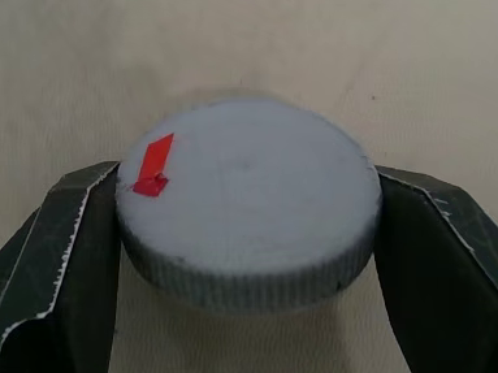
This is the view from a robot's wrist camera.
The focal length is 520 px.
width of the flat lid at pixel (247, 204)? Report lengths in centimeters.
Roughly 4.4 centimeters.

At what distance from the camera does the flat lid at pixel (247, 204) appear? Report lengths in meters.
Its depth is about 0.084 meters.

